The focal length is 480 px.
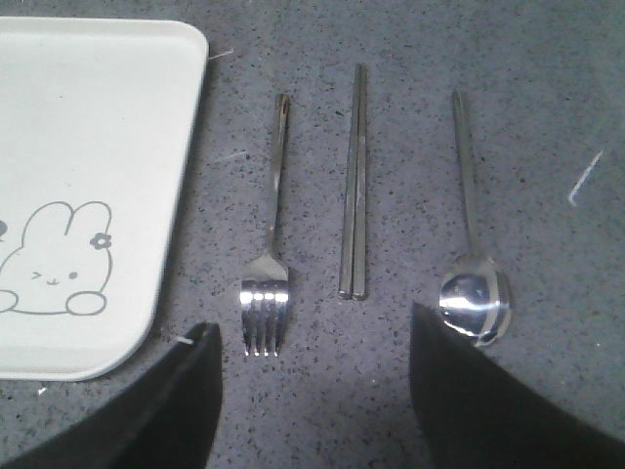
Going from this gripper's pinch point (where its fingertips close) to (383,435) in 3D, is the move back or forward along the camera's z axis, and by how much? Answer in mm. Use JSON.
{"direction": "forward", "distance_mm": 104}

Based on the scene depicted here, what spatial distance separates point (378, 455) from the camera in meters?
0.22

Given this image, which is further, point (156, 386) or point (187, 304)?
point (187, 304)

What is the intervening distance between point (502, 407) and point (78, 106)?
33.9 centimetres

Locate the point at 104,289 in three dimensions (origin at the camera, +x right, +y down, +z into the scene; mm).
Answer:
(-109, 35, 257)

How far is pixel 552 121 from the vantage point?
32.9 cm

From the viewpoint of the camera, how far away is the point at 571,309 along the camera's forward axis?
254 mm

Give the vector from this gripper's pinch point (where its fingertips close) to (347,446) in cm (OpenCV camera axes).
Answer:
(1.4, 6.8, 10.1)

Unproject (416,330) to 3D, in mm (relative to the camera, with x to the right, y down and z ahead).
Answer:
(24, 24, 109)

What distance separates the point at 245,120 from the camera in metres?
0.33

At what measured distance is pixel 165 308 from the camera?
0.831 feet

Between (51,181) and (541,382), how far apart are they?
296 mm

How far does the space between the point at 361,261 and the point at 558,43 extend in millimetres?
253

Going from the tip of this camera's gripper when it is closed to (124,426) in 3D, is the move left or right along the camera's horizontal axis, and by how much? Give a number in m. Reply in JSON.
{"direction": "left", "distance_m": 0.030}

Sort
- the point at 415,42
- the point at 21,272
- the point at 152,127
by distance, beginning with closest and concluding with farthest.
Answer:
the point at 21,272 → the point at 152,127 → the point at 415,42

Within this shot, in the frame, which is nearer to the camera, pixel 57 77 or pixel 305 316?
pixel 305 316

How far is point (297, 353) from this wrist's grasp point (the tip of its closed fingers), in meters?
0.13

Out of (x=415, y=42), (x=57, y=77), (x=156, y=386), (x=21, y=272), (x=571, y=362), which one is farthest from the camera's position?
(x=415, y=42)

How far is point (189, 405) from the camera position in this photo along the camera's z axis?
0.287 ft

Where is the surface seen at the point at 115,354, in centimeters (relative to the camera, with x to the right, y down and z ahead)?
(-9.5, 6.4, 23.7)

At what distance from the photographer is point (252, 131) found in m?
0.32

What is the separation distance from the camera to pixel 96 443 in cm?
6.7

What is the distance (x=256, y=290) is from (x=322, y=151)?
0.11 m

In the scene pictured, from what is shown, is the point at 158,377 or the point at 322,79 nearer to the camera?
the point at 158,377

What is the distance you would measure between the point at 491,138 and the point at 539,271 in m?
0.10

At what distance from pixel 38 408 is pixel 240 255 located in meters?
0.12

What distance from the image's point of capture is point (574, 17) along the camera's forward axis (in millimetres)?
394
